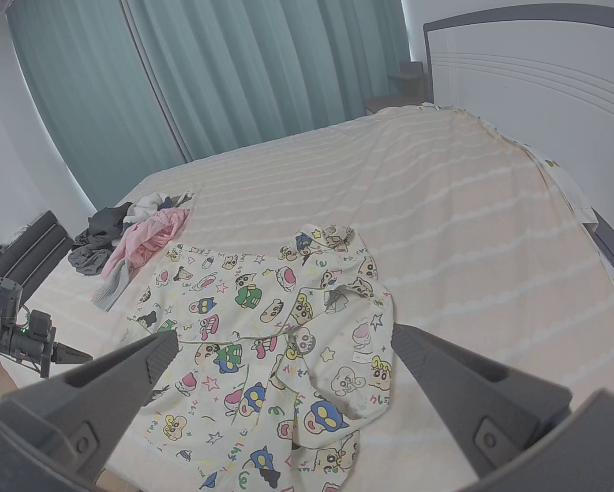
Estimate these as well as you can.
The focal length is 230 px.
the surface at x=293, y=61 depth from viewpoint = 113.7 cm
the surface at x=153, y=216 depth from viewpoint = 66.2 cm
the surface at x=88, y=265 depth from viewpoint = 60.4 cm
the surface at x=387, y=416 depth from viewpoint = 24.5 cm
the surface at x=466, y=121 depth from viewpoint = 58.8 cm
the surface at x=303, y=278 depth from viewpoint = 42.1 cm
